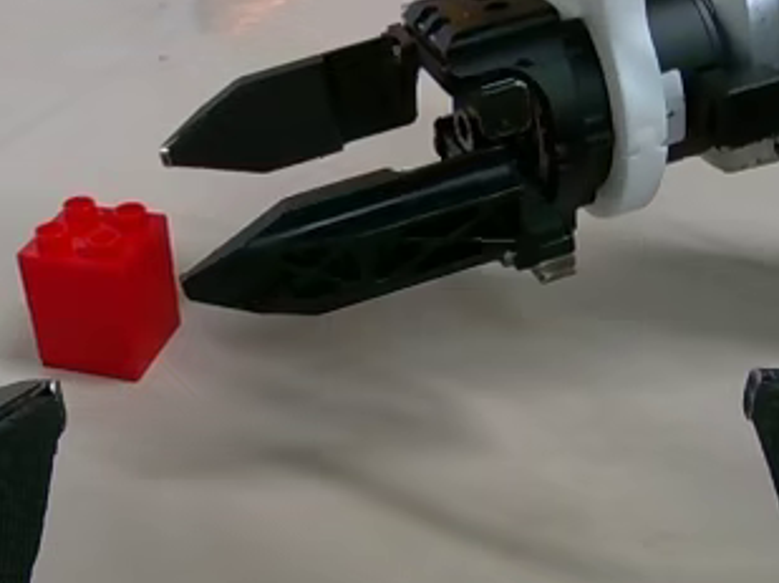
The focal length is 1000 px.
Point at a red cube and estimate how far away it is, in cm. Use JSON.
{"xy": [99, 268], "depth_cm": 25.2}
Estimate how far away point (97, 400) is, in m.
0.270
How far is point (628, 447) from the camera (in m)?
0.246
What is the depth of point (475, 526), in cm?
22.6
